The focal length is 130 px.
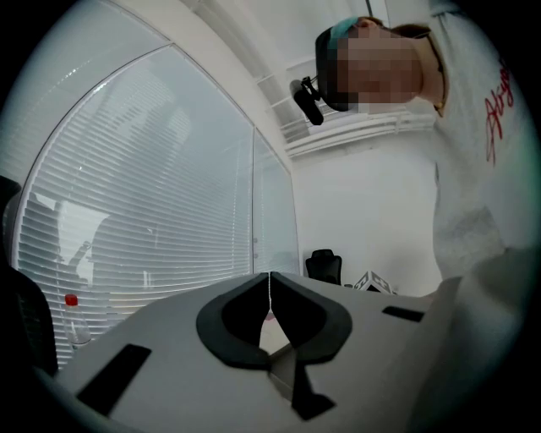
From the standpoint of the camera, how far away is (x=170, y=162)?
44.7 centimetres

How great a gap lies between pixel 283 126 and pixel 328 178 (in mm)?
1222

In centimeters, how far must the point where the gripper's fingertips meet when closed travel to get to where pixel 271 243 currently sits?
103.0

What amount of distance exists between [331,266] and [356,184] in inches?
51.55

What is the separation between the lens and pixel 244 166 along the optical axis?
94.8cm

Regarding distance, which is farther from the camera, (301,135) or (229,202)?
(301,135)

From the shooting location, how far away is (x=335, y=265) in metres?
1.58

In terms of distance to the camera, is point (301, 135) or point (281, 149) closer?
point (281, 149)

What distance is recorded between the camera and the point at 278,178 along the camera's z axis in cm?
153.2

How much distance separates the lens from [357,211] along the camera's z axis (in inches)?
65.73

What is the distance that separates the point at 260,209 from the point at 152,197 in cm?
76.9

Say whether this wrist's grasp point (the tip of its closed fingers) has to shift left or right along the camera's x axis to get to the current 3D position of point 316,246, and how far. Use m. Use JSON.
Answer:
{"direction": "right", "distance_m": 0.712}

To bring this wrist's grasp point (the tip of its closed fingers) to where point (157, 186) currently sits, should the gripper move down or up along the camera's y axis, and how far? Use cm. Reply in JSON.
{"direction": "up", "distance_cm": 16.4}

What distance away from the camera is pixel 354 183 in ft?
5.81

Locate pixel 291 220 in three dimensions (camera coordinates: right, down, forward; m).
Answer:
(0.295, 0.073, 1.680)

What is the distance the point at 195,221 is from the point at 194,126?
533mm

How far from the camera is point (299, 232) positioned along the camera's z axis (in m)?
1.92

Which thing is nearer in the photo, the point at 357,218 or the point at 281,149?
the point at 357,218

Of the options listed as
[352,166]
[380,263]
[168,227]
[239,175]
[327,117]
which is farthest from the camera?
[352,166]

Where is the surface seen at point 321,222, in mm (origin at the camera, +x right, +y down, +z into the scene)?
(813, 124, 1884)

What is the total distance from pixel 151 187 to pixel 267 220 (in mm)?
876

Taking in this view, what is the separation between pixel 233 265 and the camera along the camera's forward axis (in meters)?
0.70

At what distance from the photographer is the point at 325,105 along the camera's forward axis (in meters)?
1.37

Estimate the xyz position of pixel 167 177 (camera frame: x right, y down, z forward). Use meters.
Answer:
(-0.421, -0.157, 0.437)

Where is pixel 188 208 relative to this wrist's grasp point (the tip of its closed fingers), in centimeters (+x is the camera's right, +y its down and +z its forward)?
(-37.0, -8.2, 40.4)

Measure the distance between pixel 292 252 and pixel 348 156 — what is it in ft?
6.24

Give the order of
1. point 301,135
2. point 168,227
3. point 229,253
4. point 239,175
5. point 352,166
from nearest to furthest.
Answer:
point 168,227 < point 229,253 < point 239,175 < point 352,166 < point 301,135
